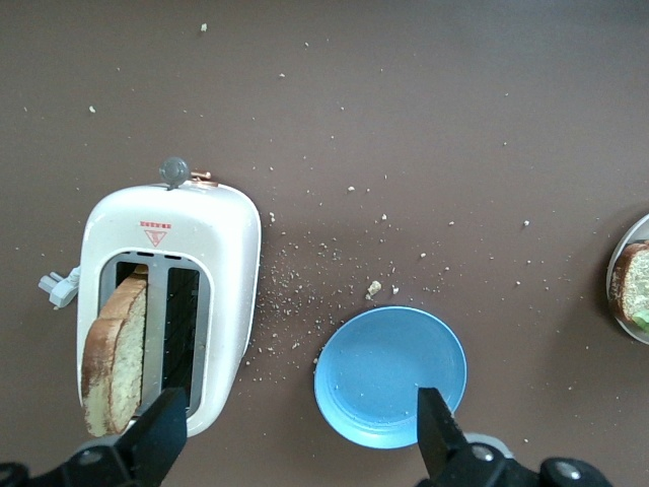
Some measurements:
> depth from camera for the spot at pixel 59,123
roughly 0.438 meters
> Of the two, the blue plate @ 390,376 and the white toaster @ 167,245, which is closest to the camera?
the white toaster
> Guess how far the spot at pixel 251,369 is from the lens.
roughly 0.510 meters
> Which is the closer of the two, the spot at pixel 128,398 or the spot at pixel 186,332?
the spot at pixel 128,398
